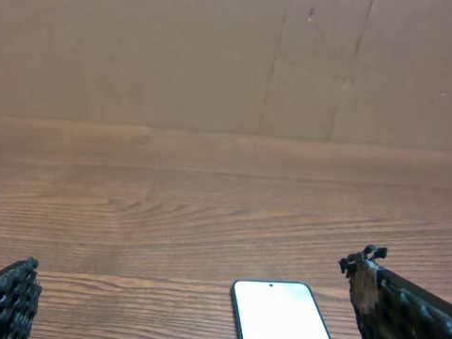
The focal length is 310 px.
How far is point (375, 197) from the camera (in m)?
0.46
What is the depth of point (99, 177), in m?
0.45
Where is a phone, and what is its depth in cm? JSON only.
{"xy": [276, 309], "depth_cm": 27.0}
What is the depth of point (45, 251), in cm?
31.6
